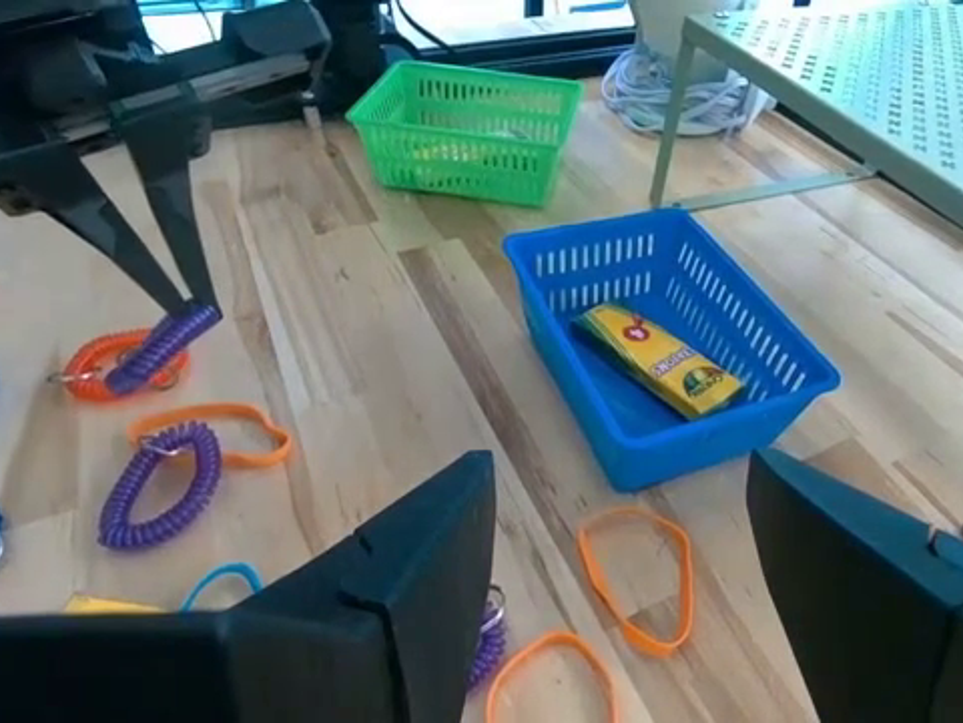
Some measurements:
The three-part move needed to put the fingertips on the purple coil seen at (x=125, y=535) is 196 mm to the left, 105 mm down and 127 mm forward.
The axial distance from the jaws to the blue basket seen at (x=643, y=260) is 294 mm.
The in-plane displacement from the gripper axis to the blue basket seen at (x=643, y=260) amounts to 30 mm to the right and 26 mm down.
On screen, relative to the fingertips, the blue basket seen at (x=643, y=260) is higher.
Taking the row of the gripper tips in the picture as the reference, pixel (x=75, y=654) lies below it.
